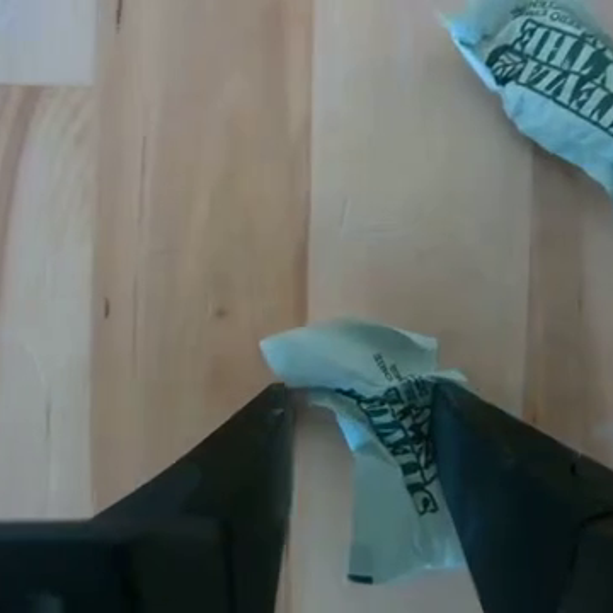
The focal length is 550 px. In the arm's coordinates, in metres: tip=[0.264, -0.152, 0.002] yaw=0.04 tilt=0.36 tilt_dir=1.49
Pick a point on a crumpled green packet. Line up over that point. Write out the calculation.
Crumpled green packet: pixel (383, 452)
Spot straight below the gripper: (367, 408)
Error right in the picture ≈ 0.002 m
Error up in the picture ≈ -0.007 m
Picture right, in the arm's axes = (cos(yaw), sin(yaw)) = (cos(0.04), sin(0.04)) = (0.999, 0.040)
Picture up, in the arm's axes = (-sin(yaw), cos(yaw)) = (-0.040, 0.999)
Move = error right × picture right + error up × picture up = 0.002 × (0.999, 0.040) + (-0.007) × (-0.040, 0.999) = (0.002, -0.007) m
Target = tip + move = (0.264, -0.152) + (0.002, -0.007) = (0.266, -0.159) m
Distance to move = √(0.002² + (-0.007)²) = 0.007 m
Lined up before the move (within 0.02 m)? 0.007 < 0.02, so yes
